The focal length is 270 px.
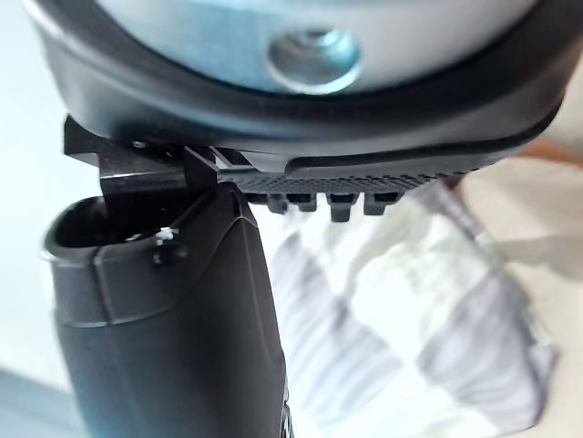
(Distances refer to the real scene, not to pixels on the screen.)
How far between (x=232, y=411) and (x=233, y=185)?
0.05 meters

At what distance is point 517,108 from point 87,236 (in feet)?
0.29

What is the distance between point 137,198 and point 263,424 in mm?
63

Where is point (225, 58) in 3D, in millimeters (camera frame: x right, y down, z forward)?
(-12, -27, 45)

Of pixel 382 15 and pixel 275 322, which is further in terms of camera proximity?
pixel 275 322

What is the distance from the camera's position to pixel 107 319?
0.146 feet

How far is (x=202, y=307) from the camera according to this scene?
0.05 meters

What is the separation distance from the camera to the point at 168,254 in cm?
4.6

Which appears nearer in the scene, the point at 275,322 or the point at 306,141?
the point at 306,141

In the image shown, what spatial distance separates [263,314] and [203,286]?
0.03 meters

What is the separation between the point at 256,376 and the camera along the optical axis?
2.62 inches

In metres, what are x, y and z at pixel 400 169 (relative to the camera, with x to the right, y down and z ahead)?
(0.025, -0.013, 0.067)

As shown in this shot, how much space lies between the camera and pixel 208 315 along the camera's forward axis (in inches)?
2.07

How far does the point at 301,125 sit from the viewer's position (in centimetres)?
5.2

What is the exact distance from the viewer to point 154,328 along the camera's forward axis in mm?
46

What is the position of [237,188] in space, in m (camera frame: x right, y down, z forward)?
(-0.014, -0.008, 0.066)

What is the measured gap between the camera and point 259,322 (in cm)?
6.8

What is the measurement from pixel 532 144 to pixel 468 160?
0.848ft

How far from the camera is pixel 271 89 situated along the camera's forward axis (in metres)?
0.05

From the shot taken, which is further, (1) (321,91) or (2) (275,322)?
(2) (275,322)

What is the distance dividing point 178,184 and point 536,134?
7.9 centimetres
